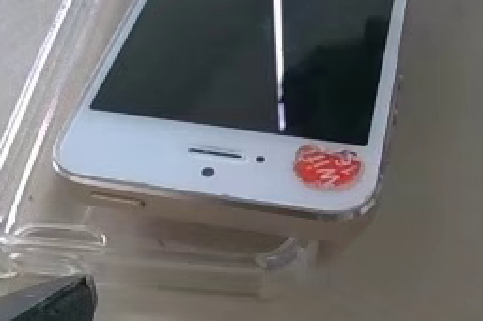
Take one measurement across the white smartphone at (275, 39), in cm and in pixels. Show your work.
Physical span ≈ 5.4 cm
Edge pixels: (126, 18), (398, 58)
Span in the image = √((398 - 126)² + (58 - 18)²) = 275 px
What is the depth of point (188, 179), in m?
0.120
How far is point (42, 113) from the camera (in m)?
0.155
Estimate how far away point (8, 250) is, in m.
0.134
